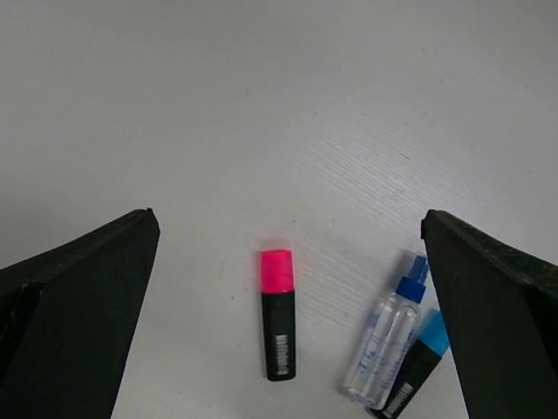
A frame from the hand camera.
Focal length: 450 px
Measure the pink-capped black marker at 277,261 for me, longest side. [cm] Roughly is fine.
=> It's 11cm long.
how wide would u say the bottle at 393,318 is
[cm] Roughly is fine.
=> Around 4cm across.
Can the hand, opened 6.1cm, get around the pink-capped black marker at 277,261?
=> yes
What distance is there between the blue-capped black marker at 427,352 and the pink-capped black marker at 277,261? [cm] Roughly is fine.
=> Approximately 15cm.
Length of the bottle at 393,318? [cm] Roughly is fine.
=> close to 13cm
